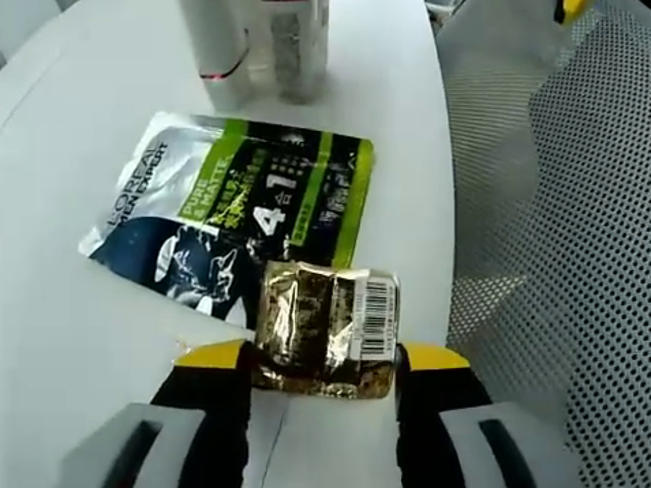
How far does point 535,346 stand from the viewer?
0.113 metres

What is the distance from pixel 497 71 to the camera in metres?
0.176

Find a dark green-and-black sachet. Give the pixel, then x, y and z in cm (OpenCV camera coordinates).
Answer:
(238, 216), at (-4.6, -1.4, 14.6)

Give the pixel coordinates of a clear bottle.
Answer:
(290, 18)

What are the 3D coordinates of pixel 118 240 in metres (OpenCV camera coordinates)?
(-0.122, 0.001, 0.139)

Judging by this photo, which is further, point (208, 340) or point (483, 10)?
point (483, 10)

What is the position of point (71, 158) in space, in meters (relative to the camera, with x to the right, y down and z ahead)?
(-0.214, -0.066, 0.166)

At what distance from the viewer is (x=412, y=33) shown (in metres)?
0.239

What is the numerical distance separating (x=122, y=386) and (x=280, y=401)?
8.7 centimetres

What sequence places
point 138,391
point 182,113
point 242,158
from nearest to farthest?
point 138,391, point 242,158, point 182,113

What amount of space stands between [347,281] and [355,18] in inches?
11.30

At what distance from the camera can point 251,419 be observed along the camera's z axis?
0.377 ft

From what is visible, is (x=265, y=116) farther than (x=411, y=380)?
Yes

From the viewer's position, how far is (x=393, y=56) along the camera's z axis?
216 mm

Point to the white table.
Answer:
(47, 161)

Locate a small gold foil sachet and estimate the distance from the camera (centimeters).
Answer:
[324, 331], 13.1 centimeters

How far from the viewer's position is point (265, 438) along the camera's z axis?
0.112 metres

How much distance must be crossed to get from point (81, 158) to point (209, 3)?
164 mm

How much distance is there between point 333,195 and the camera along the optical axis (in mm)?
155

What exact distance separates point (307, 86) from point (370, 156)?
6.5 cm

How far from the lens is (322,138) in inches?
6.49
